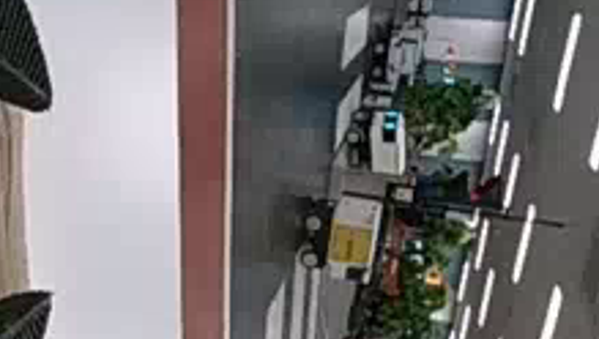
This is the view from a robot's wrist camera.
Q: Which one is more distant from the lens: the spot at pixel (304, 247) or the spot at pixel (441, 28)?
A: the spot at pixel (441, 28)
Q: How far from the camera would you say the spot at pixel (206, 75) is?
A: 2.78 metres
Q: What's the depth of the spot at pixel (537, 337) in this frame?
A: 7.07 metres
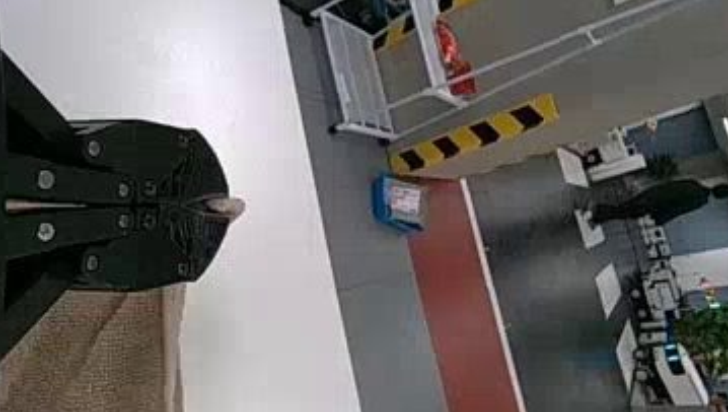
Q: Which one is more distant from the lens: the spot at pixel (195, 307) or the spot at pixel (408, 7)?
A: the spot at pixel (408, 7)
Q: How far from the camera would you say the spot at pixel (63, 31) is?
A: 0.26 metres
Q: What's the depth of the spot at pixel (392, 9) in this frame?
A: 2.17 metres
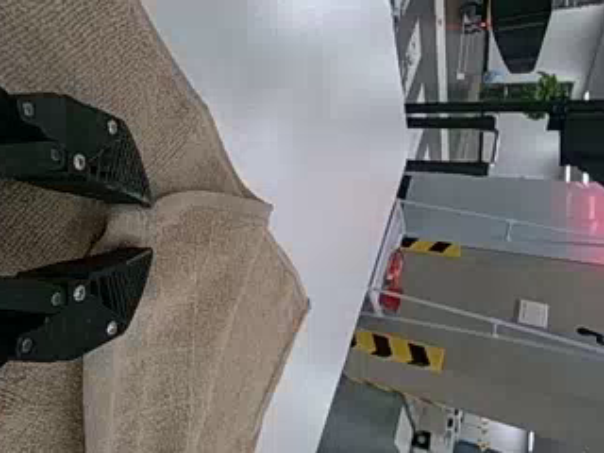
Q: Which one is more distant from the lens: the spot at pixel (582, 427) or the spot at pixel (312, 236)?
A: the spot at pixel (582, 427)
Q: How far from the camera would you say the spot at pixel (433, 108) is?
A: 1.94 metres
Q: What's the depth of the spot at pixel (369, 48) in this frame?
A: 0.49 metres
